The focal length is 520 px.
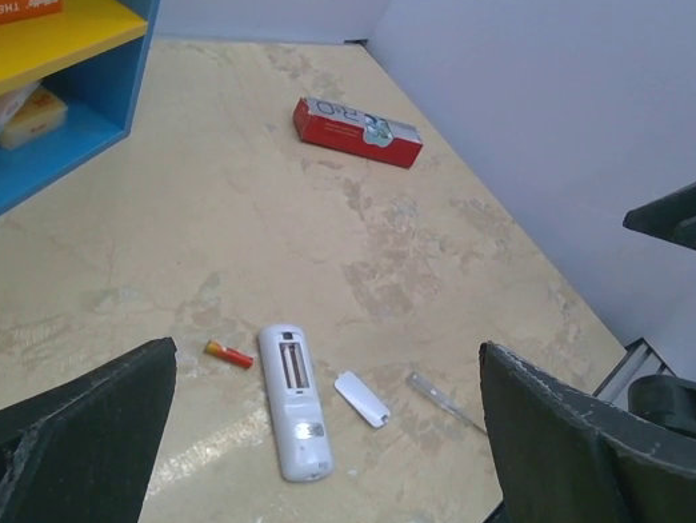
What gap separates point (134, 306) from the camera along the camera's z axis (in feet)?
1.486

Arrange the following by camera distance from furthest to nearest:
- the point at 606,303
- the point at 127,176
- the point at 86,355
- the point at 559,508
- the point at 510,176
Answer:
the point at 510,176, the point at 606,303, the point at 127,176, the point at 86,355, the point at 559,508

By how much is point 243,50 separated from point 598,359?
68.8 centimetres

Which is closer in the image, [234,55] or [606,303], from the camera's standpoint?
[234,55]

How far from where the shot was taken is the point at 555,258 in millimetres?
850

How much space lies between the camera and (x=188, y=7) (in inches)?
28.14

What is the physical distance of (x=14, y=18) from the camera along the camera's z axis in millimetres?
384

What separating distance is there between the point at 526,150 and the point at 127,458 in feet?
2.737

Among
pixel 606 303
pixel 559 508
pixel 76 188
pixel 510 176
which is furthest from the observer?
pixel 510 176

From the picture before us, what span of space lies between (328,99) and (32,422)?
30.34 inches

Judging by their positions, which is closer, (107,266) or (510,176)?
(107,266)

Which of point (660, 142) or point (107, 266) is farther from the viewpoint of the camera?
point (660, 142)

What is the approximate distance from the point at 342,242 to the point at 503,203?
15.40 inches

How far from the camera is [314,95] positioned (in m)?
0.791

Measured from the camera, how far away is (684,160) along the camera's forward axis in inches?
27.23

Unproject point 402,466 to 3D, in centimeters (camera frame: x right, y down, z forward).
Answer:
(5.1, 19.1, 48.2)

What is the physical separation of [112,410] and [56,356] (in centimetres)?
34.2

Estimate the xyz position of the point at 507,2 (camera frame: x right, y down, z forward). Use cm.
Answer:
(25.0, -40.7, 80.8)

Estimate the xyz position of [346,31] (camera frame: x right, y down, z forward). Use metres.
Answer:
(-0.003, -0.423, 0.955)

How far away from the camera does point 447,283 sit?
67.2 cm

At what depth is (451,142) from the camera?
3.073ft

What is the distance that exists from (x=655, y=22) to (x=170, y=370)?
0.782 meters

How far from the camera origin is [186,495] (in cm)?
38.2
